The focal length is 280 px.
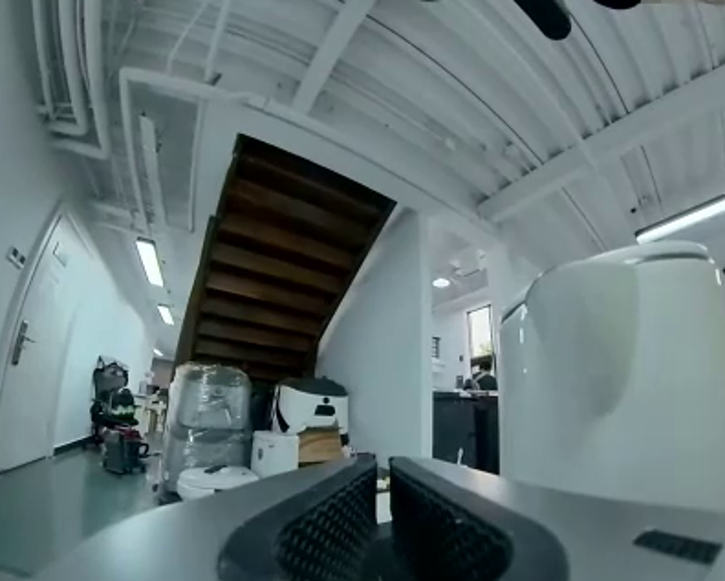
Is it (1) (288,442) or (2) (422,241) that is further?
(2) (422,241)

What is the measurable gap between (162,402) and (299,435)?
4.156 meters

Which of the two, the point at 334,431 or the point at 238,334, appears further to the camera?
the point at 238,334

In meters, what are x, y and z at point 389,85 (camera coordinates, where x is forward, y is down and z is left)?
(1.511, -1.267, -0.146)

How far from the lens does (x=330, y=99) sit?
1629 mm

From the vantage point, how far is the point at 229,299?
99.74 inches

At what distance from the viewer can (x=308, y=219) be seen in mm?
2189

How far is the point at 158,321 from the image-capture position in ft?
14.970

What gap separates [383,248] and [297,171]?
0.992 metres

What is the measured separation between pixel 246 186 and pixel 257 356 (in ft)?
5.871

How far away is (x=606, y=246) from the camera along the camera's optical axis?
2.559 metres

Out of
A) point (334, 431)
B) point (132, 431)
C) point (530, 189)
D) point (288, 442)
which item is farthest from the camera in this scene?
point (132, 431)

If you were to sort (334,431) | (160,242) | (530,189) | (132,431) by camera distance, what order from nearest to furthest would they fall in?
(334,431)
(530,189)
(132,431)
(160,242)

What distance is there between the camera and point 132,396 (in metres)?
2.950

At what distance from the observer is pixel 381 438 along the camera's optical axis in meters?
1.793

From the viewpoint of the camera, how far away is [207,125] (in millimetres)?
1537

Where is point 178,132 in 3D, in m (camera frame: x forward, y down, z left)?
(1.763, -1.203, 1.381)

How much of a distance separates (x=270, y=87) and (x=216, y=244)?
1.270 meters

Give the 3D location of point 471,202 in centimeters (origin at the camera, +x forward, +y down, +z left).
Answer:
(226.0, -77.7, -93.2)

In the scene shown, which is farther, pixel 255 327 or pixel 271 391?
pixel 255 327

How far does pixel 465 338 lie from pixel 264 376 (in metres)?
3.241

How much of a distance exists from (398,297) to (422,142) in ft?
3.820

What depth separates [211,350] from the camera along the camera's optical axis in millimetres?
2692
